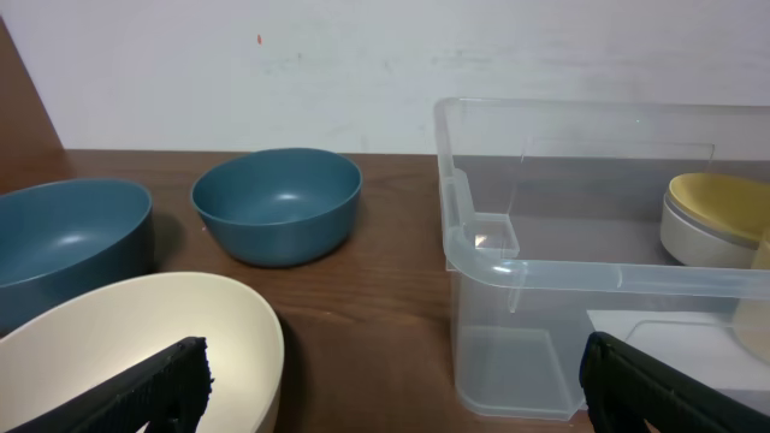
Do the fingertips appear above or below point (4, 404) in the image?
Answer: Above.
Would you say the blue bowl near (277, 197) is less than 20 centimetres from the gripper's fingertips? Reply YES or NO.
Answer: NO.
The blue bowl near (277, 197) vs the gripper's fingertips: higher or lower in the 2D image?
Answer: Higher.
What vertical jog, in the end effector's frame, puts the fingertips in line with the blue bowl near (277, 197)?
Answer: Down 11.5 centimetres.
